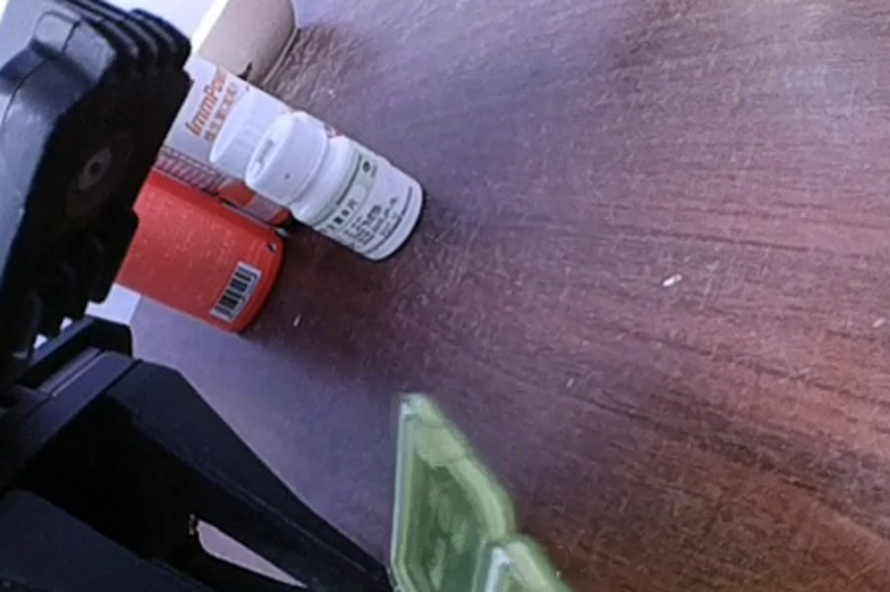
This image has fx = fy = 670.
Q: In terms of width, is the white bottle at (334,184) smaller than 6 centimetres? Format: JSON
A: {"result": true}
Q: Measured from the camera's view, what's the offset of the orange bottle at (204,261) from the white bottle at (334,184) in left/right, up/down and forward/back? Use cm. Count left and down and forward as positive. Format: JSON
A: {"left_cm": 5.9, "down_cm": 0.7, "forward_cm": 8.2}
